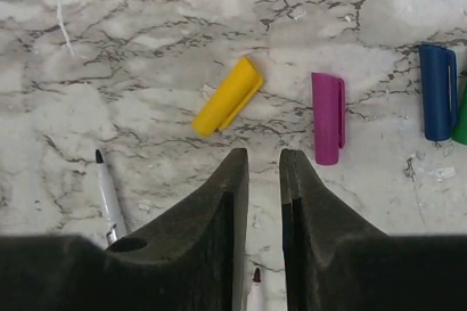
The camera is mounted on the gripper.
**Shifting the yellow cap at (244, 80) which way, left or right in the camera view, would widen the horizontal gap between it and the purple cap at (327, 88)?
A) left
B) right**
A) left

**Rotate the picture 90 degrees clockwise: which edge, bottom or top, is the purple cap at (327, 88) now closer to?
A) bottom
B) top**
A) bottom

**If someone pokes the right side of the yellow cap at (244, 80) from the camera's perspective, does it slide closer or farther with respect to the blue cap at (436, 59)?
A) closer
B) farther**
B) farther

